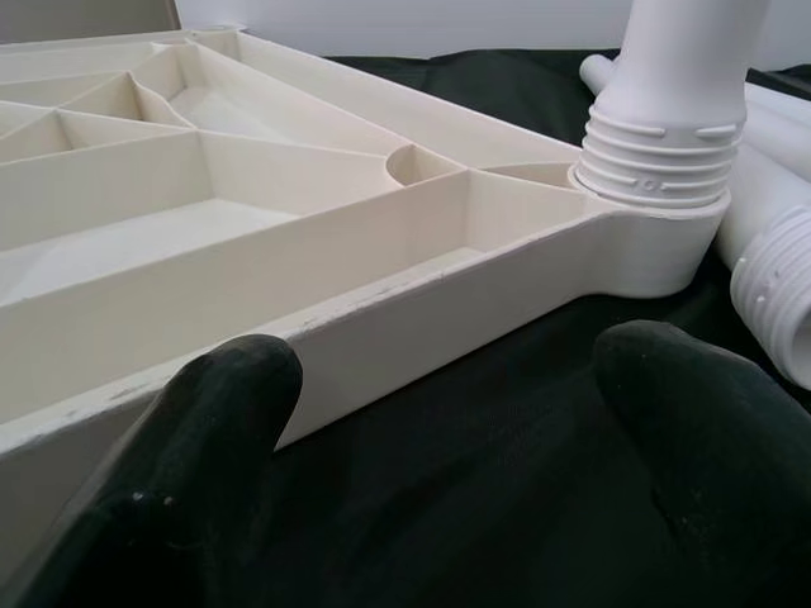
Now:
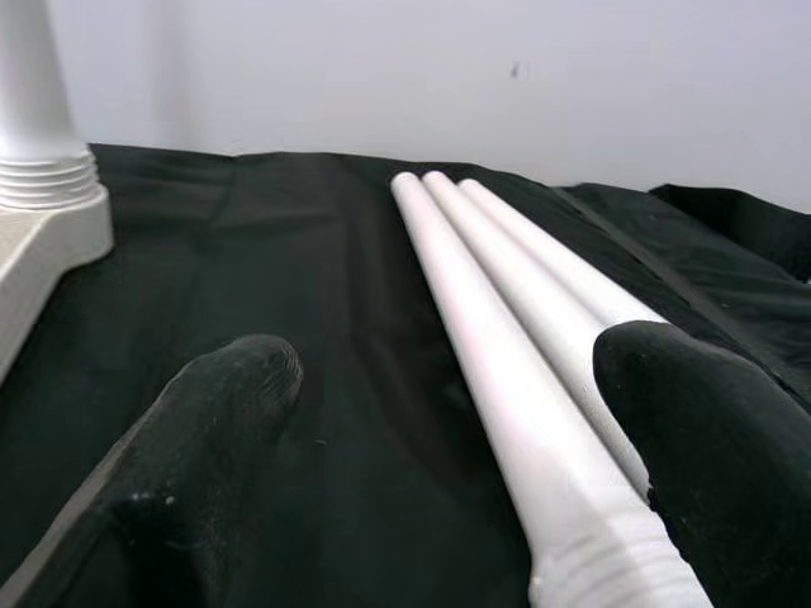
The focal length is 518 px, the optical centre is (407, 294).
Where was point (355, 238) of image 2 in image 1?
[543, 112]
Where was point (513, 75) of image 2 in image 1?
out of view
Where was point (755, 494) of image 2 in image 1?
on the gripper
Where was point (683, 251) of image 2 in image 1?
out of view
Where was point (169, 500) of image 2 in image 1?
on the gripper
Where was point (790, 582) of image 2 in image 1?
on the gripper
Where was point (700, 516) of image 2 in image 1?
on the gripper
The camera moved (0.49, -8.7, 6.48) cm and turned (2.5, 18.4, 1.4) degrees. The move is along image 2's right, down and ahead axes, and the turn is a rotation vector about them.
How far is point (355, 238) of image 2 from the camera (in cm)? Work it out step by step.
Same point in image 1: (543, 112)
Lens distortion: small
Without the rotation = (543, 112) rotated by (-2.5, -18.4, -1.4) degrees = (369, 141)
Shift in y = 141 - 238 = -97 px
Pixels from centre = 141 - 294 = -153 px
Depth = (focal length · move down - pixels from centre · move ahead) / shift = (518 · (-8.7) - (-153) · 6.48) / (-97) = (-4506.6 - (-991.44)) / (-97) = -3515.16 / (-97) = 36.2 cm
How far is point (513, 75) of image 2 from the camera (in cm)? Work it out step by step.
Same point in image 1: out of view, so can't triangulate
Estimated depth ≈ 50.0 cm
